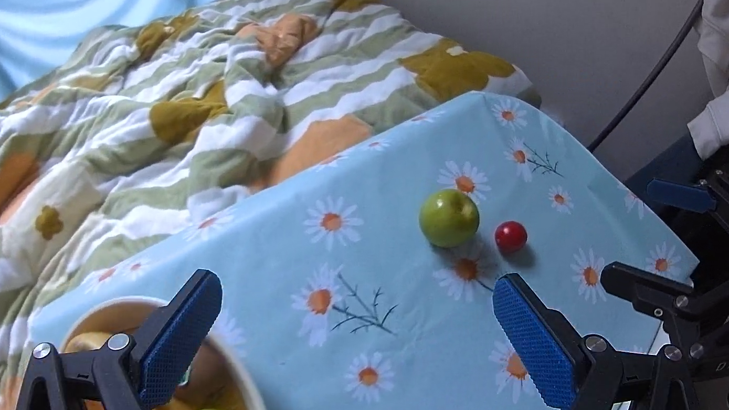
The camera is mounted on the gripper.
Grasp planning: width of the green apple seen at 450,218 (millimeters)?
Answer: 52
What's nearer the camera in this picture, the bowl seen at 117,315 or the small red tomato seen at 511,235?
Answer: bowl
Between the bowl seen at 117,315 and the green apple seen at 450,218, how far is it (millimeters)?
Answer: 285
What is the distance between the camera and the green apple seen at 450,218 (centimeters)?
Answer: 25.4
